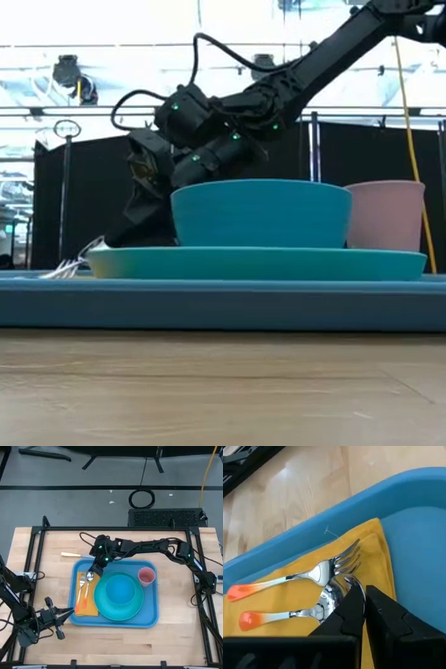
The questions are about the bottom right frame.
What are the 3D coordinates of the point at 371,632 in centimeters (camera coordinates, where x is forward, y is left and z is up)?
(8.6, -1.6, -3.1)

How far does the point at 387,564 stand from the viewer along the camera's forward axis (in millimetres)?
149

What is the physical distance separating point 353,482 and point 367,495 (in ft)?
0.181

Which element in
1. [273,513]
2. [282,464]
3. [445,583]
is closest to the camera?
[445,583]

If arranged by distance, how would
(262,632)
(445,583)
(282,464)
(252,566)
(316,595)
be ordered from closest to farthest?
(445,583), (316,595), (262,632), (252,566), (282,464)

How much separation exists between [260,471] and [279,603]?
0.831ft

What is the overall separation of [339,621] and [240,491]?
0.386 m

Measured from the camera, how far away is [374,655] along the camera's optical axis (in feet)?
0.273

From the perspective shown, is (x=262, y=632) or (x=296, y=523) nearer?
(x=262, y=632)

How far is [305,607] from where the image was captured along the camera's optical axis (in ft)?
0.604

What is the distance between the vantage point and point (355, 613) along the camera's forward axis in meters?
0.072

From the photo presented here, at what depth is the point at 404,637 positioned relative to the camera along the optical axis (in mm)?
56

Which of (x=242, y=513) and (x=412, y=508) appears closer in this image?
(x=412, y=508)

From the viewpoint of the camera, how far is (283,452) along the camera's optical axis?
0.331 meters

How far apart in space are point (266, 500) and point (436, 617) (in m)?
0.275

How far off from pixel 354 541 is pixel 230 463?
12.05 inches

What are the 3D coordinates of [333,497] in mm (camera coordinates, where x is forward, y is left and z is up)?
(226, 1, 65)

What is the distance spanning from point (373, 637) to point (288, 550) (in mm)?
156

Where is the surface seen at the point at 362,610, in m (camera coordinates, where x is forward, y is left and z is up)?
(0.076, -0.010, -0.019)

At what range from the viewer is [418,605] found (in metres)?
0.136

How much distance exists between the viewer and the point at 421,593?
0.451ft

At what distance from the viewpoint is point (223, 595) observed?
268mm
